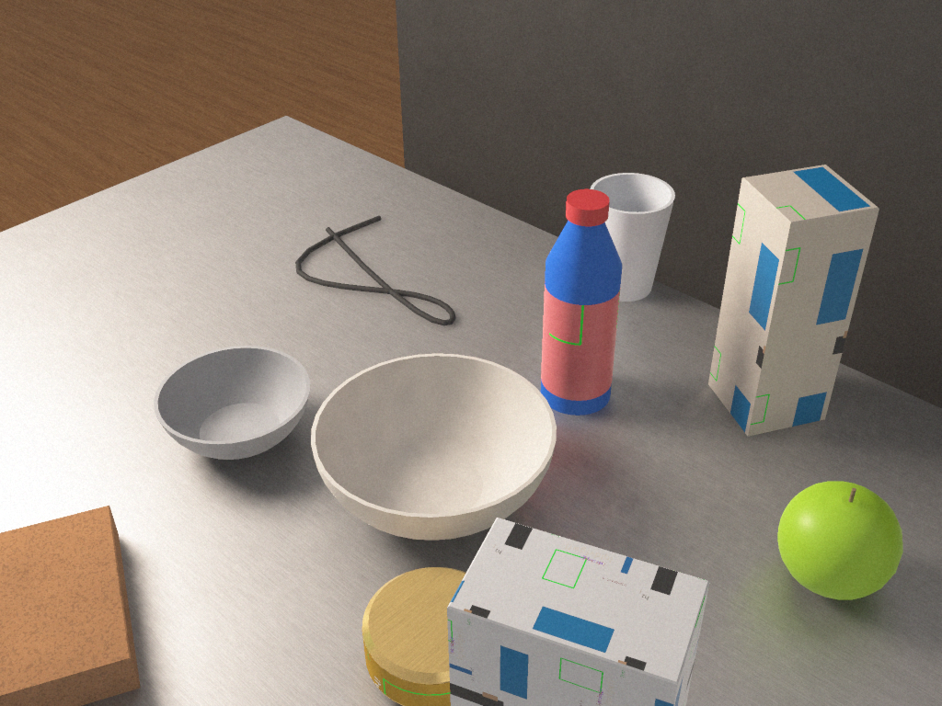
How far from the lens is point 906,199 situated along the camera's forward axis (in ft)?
3.199

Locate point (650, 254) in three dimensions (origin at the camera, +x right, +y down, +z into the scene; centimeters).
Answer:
(15.6, -8.6, 90.9)

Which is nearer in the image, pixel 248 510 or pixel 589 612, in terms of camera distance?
pixel 589 612

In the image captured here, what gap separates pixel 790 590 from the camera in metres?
0.678

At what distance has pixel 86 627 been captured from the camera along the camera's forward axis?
0.625 metres

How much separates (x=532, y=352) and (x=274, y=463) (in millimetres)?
238

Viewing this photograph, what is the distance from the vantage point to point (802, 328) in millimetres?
743

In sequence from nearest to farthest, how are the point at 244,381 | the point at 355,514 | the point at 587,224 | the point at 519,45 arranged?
the point at 355,514 < the point at 587,224 < the point at 244,381 < the point at 519,45

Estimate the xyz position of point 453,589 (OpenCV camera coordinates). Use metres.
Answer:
(-0.010, 0.144, 0.637)

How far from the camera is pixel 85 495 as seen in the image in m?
0.754

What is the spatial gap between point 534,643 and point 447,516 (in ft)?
0.680

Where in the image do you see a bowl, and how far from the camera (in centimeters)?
(433, 444), 78.4 centimeters

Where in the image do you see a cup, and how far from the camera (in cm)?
(637, 228), 88.4 cm

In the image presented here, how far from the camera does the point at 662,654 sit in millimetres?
440

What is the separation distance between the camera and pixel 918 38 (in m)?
0.900

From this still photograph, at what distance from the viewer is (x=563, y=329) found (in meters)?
0.772

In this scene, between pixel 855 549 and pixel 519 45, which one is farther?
pixel 519 45

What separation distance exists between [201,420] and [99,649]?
0.757 feet

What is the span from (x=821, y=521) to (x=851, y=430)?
0.183 metres
